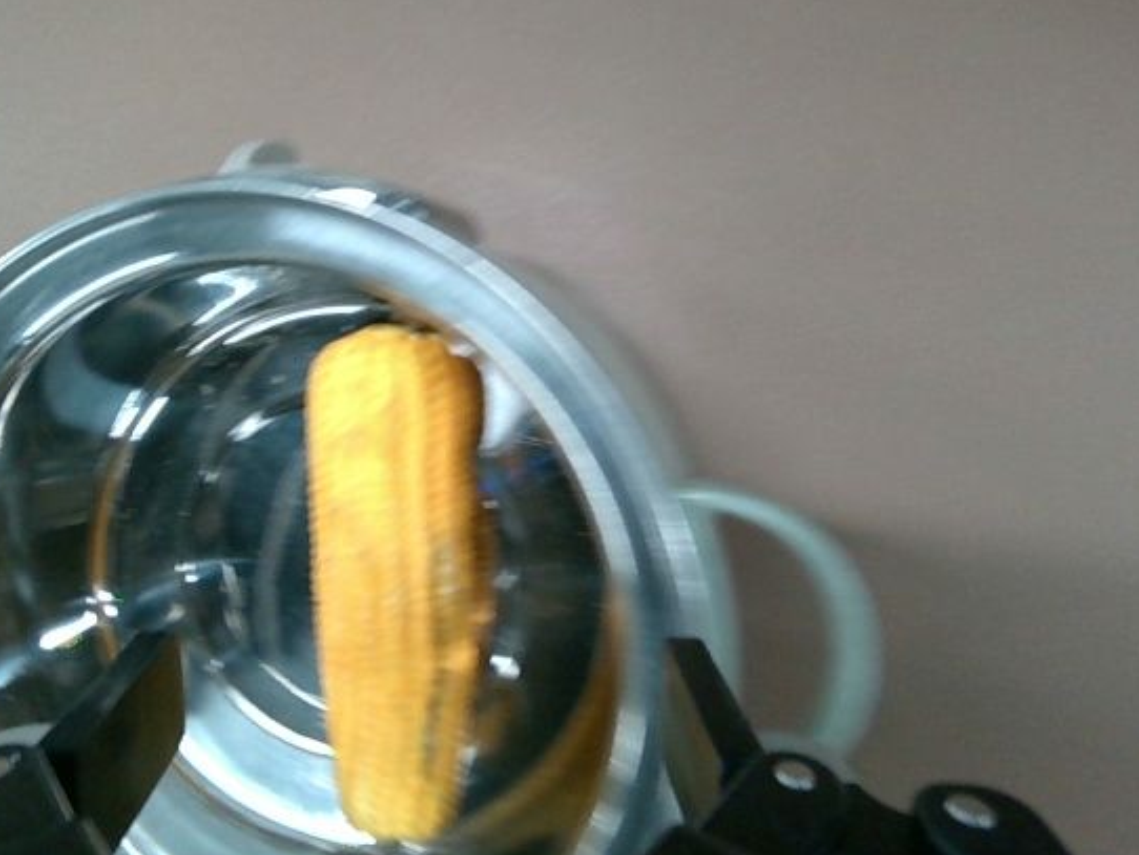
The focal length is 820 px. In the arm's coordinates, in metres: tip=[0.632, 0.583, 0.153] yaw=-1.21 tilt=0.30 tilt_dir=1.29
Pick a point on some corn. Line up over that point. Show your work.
Corn: pixel (404, 540)
Going straight down, the gripper lands at: (477, 607)
Gap right in the picture: about -0.016 m
Gap up in the picture: about 0.018 m
Picture right, in the arm's axes = (cos(yaw), sin(yaw)) = (cos(-1.21), sin(-1.21)) = (0.353, -0.936)
Picture up, in the arm's axes = (-sin(yaw), cos(yaw)) = (0.936, 0.353)
Move = gap right * picture right + gap up * picture up = -0.016 * (0.353, -0.936) + 0.018 * (0.936, 0.353) = (0.011, 0.021) m
Goal = tip + move = (0.632, 0.583) + (0.011, 0.021) = (0.643, 0.604) m
Distance to move = sqrt(0.011^2 + 0.021^2) = 0.024 m
Lined up to begin with (within 0.02 m)? 0.024 >= 0.02, so no
